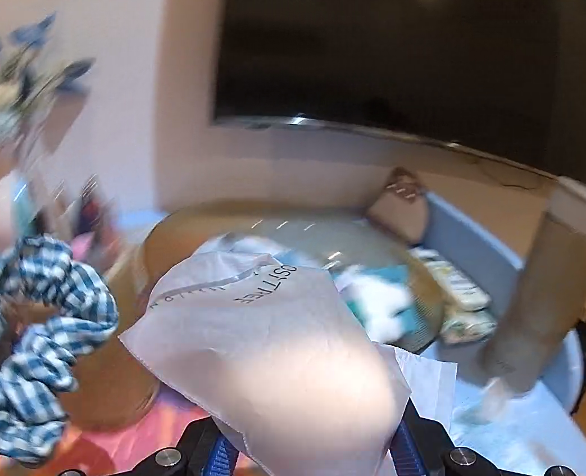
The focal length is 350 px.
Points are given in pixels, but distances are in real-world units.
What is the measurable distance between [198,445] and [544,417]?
0.331 m

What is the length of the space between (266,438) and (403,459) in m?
0.038

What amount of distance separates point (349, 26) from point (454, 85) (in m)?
0.185

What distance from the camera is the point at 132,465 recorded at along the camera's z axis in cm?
17.4

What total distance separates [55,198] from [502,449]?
1.041 feet

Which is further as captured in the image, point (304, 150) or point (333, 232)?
point (304, 150)

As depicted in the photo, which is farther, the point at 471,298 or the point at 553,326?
the point at 471,298

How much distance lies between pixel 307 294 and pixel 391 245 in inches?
11.88

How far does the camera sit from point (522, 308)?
241mm

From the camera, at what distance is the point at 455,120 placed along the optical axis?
0.481 m

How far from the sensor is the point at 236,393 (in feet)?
0.239

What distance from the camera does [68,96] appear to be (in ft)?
1.413

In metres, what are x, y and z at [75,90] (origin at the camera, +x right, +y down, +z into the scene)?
(-0.336, -0.247, 0.430)

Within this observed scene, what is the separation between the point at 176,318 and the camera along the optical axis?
8.2 cm

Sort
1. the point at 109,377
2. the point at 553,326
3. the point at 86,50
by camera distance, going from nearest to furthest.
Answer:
the point at 109,377 < the point at 553,326 < the point at 86,50

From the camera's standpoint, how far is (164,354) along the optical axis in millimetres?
78

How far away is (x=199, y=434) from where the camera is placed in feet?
0.258

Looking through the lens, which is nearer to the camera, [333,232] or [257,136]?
[333,232]

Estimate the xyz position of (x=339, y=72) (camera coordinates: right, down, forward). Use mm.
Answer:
(58, -224, 423)

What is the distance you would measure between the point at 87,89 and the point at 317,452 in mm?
569

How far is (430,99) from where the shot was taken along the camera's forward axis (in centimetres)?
46.0

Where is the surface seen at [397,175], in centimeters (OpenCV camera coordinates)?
(16.6, -10.5, 53.7)

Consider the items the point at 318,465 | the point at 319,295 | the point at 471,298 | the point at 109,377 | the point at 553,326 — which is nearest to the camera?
the point at 318,465
